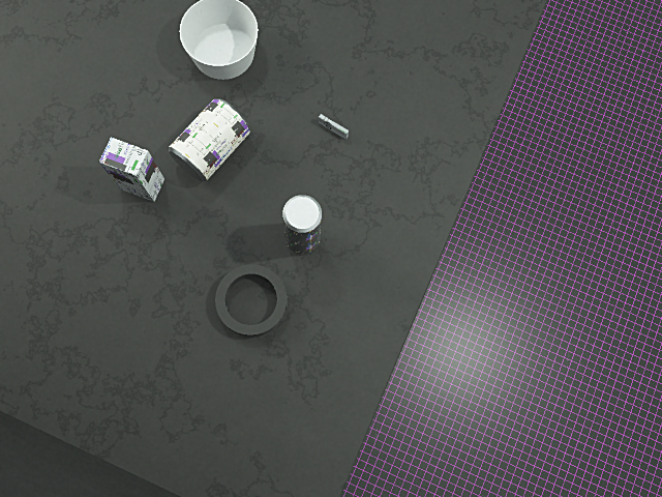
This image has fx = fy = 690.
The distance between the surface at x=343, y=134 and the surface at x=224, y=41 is 255 millimeters.
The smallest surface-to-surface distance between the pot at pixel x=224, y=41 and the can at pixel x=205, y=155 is 50 millimeters.
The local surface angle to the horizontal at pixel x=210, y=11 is 81 degrees.
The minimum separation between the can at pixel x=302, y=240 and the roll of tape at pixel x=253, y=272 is 46 millimeters.
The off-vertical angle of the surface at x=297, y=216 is 90 degrees.
